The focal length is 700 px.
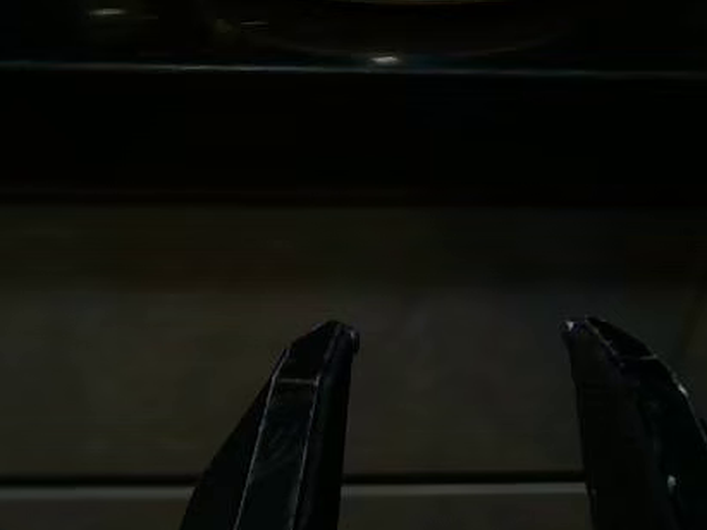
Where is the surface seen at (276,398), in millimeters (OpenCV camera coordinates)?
(-9, 15, 83)

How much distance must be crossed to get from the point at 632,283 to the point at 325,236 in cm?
14.3

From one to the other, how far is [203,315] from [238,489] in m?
0.26

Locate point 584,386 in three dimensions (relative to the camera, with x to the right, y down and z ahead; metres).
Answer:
(0.033, 0.017, 0.097)

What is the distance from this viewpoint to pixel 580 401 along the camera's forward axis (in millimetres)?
98

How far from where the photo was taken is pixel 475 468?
385mm

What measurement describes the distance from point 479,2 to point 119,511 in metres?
0.34

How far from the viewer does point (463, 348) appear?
33.7cm

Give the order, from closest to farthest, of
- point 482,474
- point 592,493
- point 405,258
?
point 592,493
point 405,258
point 482,474

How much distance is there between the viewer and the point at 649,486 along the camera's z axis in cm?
7.3

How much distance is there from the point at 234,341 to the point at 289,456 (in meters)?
0.27

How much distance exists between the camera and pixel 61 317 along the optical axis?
1.076ft

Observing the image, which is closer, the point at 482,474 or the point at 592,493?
the point at 592,493

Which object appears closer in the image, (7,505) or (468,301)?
(468,301)

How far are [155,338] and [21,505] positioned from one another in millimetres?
157

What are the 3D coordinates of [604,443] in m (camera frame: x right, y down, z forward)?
(0.032, 0.023, 0.087)

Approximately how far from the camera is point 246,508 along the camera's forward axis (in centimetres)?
7.0

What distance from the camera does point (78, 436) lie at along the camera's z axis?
0.38m

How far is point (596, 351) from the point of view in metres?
0.09

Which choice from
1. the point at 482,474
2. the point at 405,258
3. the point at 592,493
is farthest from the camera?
the point at 482,474

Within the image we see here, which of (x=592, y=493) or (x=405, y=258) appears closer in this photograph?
(x=592, y=493)

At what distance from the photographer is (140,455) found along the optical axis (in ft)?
1.26

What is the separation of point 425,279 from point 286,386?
0.23 m
